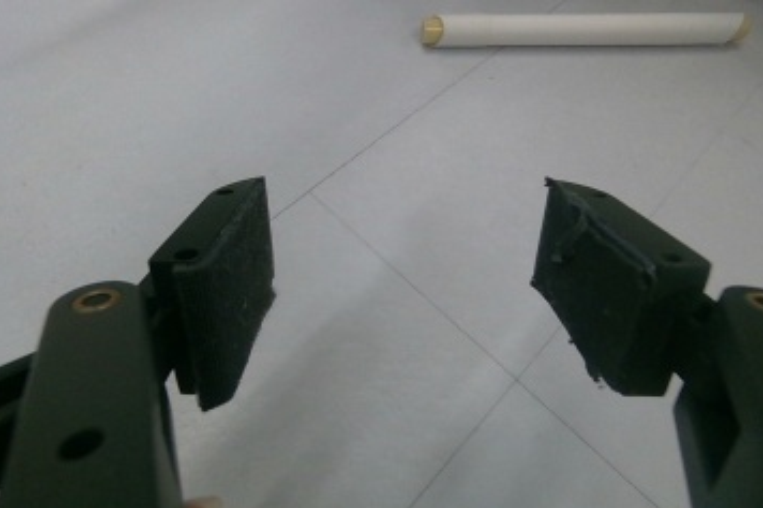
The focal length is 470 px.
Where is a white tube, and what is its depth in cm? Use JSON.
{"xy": [586, 28], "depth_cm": 19.8}
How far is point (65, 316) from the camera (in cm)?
7.3
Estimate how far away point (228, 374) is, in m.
0.088
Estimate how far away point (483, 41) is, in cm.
19.8
